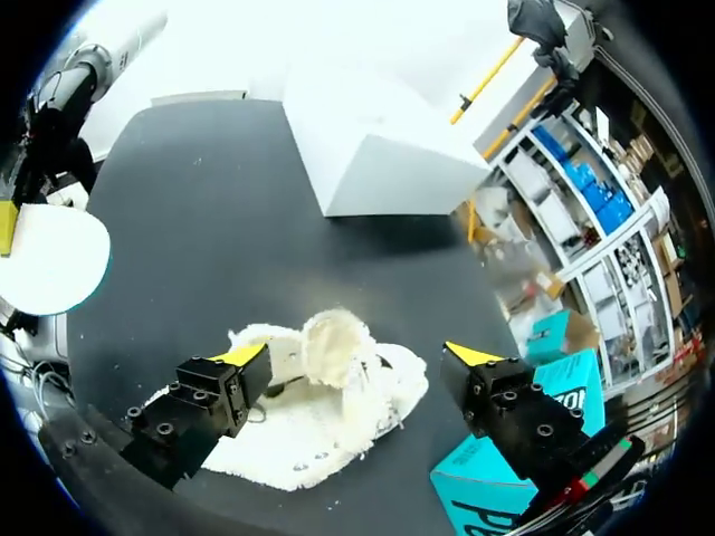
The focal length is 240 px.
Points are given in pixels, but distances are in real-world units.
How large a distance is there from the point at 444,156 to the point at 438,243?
0.164m

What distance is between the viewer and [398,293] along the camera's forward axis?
314 millimetres

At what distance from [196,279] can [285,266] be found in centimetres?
10.6

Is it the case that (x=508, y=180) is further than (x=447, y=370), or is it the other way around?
(x=508, y=180)

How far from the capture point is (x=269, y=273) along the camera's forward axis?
25.2cm

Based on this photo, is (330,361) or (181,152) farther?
(181,152)

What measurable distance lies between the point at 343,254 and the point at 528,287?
1752mm

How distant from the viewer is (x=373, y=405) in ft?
0.396

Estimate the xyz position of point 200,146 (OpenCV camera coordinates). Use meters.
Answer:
(-0.265, -0.198, 0.294)

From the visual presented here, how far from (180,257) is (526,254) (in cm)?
197.7

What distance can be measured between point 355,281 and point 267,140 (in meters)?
0.302

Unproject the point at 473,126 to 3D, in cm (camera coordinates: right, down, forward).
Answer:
(96.6, -117.1, 158.2)

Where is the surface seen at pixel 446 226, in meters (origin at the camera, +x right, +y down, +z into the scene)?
(0.174, -0.078, 0.446)

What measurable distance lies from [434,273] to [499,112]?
199.6cm

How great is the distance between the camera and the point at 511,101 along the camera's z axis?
1307mm

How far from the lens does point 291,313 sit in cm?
24.0

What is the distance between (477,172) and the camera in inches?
13.89

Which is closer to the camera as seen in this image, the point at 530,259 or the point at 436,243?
the point at 436,243

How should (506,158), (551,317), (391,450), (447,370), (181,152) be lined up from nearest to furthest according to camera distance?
(447,370), (391,450), (181,152), (551,317), (506,158)

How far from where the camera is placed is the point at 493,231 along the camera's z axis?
1.955 m

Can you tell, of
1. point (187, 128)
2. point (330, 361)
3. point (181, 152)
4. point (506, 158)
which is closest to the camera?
point (330, 361)

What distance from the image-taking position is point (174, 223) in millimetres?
223

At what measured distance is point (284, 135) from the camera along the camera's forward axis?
1.266 feet
